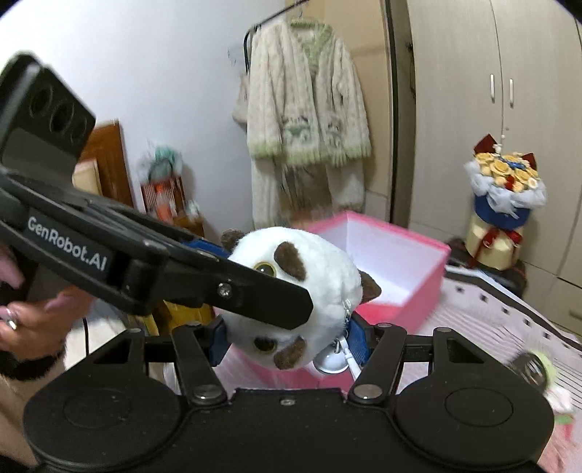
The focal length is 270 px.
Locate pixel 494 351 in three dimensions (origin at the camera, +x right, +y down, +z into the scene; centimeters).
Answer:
(30.9, 14.7, 29.5)

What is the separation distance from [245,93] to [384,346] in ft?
5.12

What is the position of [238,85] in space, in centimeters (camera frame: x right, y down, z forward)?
(-28.4, -98.4, 135.8)

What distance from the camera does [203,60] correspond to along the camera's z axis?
117.3cm

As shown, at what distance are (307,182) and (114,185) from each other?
110.7 centimetres

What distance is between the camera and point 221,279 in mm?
91

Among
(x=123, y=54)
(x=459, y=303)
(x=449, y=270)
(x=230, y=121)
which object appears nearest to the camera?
(x=459, y=303)

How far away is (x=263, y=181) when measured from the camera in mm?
1090

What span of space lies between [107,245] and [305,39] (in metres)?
1.19

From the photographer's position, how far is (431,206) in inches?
38.24

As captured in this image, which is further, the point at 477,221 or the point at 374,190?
the point at 374,190

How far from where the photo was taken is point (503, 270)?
65.9 centimetres

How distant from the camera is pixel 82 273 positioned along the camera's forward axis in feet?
0.19

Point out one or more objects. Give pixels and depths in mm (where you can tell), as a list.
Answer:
- green yarn ball [538, 368]
- striped tablecloth [490, 320]: 350 mm

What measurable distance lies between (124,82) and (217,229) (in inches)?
42.53

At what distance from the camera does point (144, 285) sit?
66 mm

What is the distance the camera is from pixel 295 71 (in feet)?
2.90

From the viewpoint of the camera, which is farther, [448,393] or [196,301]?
[196,301]
